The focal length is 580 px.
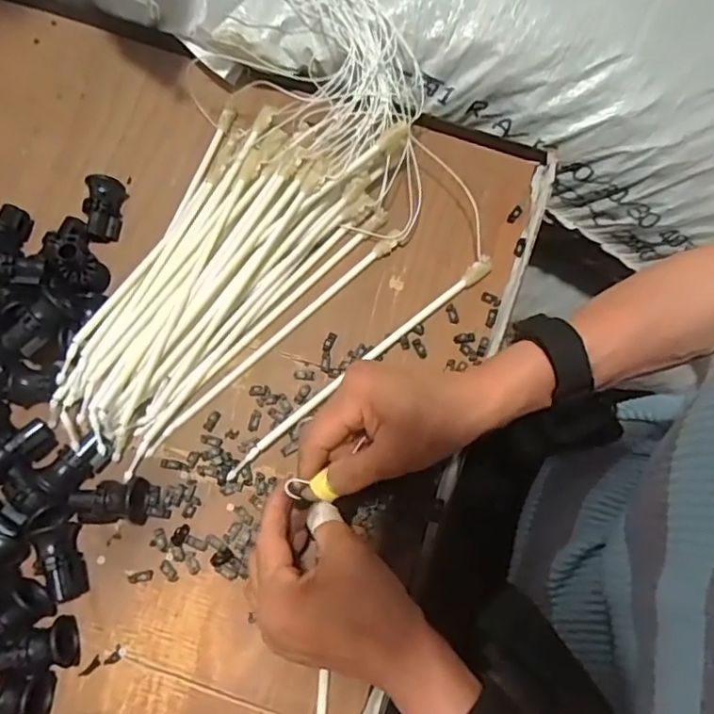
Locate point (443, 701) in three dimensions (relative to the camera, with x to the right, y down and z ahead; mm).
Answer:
(41, 162, 276)

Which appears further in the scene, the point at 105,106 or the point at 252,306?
the point at 105,106

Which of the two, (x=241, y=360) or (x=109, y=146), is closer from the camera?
(x=241, y=360)

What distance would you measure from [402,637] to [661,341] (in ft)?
0.72

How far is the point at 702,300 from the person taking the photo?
1.096 ft

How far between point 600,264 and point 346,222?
13.77 inches

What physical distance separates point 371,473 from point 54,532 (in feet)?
0.69

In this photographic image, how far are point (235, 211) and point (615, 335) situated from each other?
0.28 metres

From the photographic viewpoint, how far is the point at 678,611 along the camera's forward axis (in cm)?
24.6

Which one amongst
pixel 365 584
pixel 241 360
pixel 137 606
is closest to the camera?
pixel 365 584

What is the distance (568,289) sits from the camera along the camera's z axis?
756 mm

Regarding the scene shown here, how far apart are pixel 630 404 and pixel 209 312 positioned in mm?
313

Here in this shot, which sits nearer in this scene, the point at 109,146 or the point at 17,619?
the point at 17,619

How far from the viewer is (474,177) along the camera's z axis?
1.576 ft

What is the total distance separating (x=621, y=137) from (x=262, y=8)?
318mm

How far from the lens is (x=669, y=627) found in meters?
0.25

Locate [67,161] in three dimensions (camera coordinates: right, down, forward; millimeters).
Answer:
(-243, -164, 491)

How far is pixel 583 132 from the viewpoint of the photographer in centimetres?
50.8

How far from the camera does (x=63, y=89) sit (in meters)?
0.51

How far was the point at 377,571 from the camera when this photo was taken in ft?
1.00

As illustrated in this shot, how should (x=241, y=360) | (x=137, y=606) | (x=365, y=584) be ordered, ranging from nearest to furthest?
(x=365, y=584) < (x=137, y=606) < (x=241, y=360)

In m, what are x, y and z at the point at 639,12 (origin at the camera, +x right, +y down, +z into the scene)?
(0.230, -0.281, 0.477)

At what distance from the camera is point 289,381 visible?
0.43 metres
